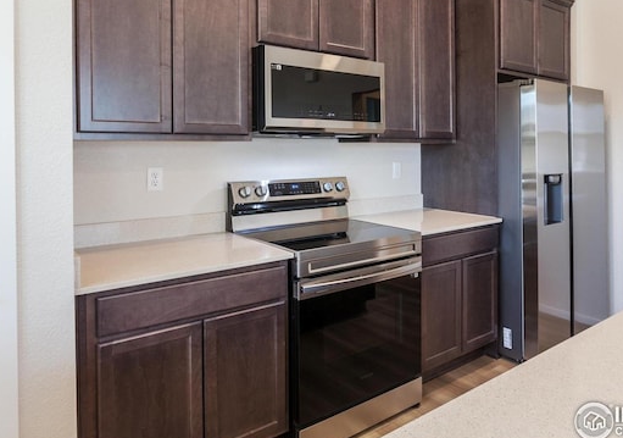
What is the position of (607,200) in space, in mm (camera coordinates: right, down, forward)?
(2167, -134, 3438)

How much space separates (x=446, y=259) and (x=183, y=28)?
1.80 m

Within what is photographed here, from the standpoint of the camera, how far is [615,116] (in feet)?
11.0

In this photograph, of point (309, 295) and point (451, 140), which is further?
point (451, 140)

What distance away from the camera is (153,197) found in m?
2.34

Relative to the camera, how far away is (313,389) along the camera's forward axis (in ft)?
6.84

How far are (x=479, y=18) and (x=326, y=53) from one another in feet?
3.77

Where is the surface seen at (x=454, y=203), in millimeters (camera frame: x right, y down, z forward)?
(972, -109, 3251)

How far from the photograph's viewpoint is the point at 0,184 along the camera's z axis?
1433 mm

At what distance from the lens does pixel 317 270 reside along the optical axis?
80.9 inches

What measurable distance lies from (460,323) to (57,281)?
84.1 inches

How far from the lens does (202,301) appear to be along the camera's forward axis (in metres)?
1.82

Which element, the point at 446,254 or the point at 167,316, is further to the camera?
the point at 446,254

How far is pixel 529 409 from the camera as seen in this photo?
2.56ft

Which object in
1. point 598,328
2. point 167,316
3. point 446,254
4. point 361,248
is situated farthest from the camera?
point 446,254

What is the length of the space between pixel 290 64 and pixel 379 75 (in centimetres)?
60

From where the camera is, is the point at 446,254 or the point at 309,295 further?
the point at 446,254

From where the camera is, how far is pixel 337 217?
2.92 m

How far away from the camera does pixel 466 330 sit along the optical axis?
2859 millimetres

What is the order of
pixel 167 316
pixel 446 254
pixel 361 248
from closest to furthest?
pixel 167 316 → pixel 361 248 → pixel 446 254

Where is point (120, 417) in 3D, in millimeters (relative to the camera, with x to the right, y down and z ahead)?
(-650, 675, 1703)

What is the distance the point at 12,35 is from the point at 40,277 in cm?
72

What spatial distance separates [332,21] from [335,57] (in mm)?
218
